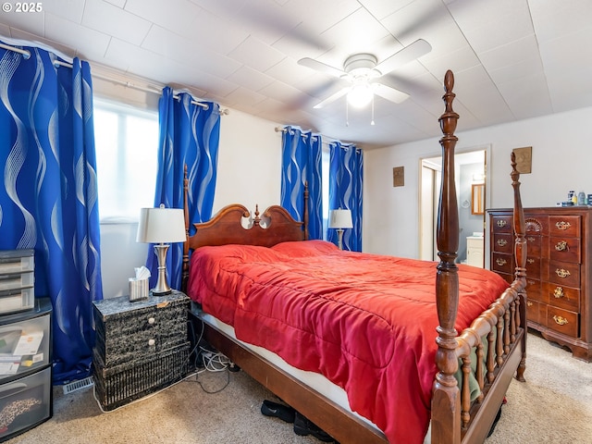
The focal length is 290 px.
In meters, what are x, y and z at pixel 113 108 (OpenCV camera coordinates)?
(-1.55, -0.96, 2.44)

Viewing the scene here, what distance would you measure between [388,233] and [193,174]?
3297 millimetres

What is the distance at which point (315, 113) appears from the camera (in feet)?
10.7

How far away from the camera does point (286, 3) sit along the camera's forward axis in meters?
1.61

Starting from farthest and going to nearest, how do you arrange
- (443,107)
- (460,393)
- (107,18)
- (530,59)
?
(443,107), (530,59), (107,18), (460,393)

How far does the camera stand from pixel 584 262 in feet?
8.38

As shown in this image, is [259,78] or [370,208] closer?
[259,78]

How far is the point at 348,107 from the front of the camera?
311cm

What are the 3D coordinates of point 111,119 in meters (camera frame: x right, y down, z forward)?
(-1.56, -0.86, 2.43)

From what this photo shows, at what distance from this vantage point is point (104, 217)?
7.82ft

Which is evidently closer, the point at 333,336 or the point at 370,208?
the point at 333,336

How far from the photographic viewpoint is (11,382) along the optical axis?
155 centimetres

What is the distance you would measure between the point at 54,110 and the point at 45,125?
0.12m

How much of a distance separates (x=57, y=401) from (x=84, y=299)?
66cm

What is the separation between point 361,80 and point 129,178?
6.92 feet

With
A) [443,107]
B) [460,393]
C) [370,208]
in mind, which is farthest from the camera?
[370,208]

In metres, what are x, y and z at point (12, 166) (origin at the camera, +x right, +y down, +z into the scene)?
(-1.90, -0.38, 1.93)

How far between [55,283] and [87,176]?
31.4 inches

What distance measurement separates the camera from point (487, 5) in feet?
5.31

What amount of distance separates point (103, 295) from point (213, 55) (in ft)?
6.77

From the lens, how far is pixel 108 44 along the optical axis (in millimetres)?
2012

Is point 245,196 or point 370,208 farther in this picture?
point 370,208

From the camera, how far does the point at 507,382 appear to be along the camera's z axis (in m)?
1.63
